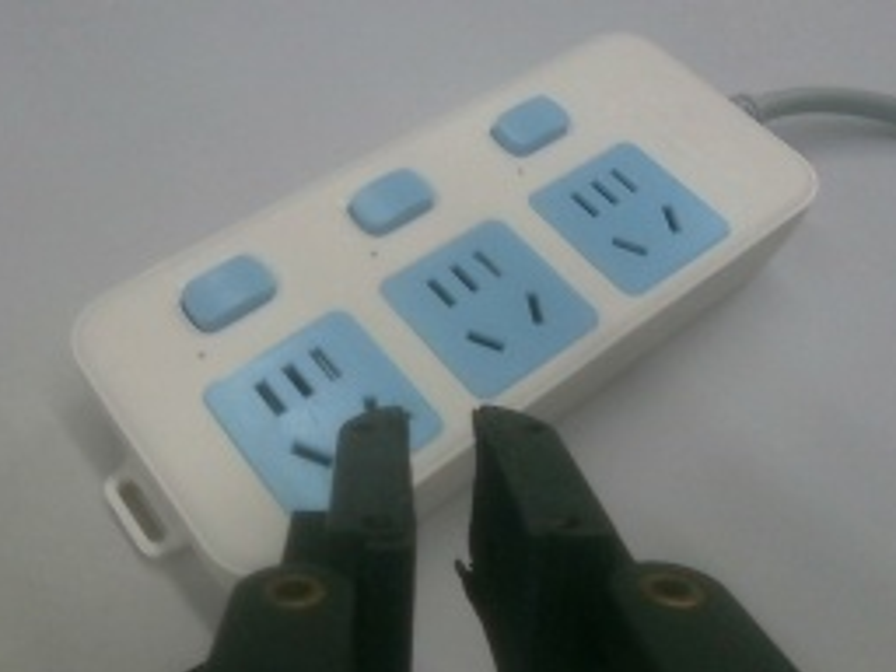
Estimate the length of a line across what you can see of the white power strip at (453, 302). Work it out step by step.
True size ≈ 17.7 cm
Endpoints: (108, 483), (772, 137)
Size in the image = √((772 − 108)² + (483 − 137)²) = 749 px
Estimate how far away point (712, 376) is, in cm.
18.8
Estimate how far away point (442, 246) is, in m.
0.164
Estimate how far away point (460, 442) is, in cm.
14.3
